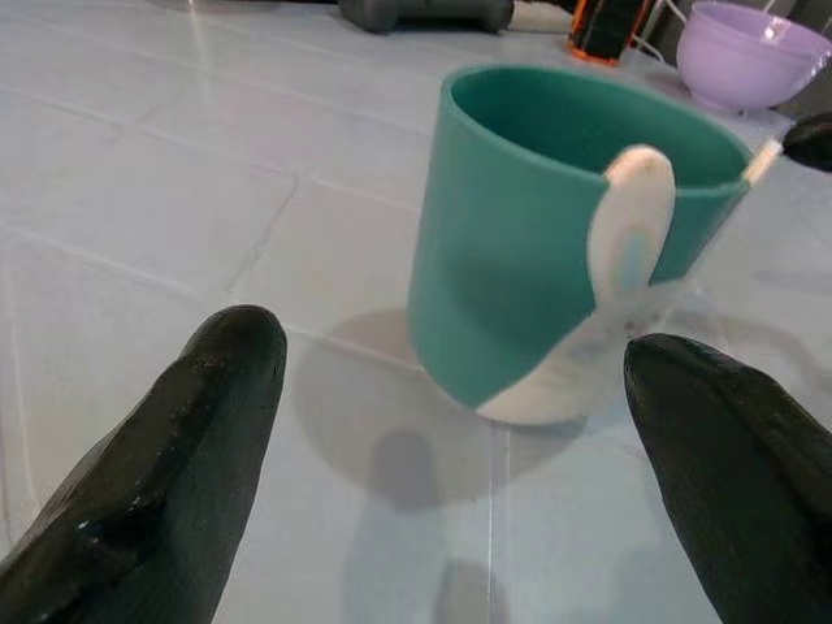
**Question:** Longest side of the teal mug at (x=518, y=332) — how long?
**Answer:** 110 millimeters

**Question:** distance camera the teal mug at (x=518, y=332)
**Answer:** 140 millimeters

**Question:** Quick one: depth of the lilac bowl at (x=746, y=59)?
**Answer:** 503 millimeters

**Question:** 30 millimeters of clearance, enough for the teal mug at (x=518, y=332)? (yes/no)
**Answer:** No

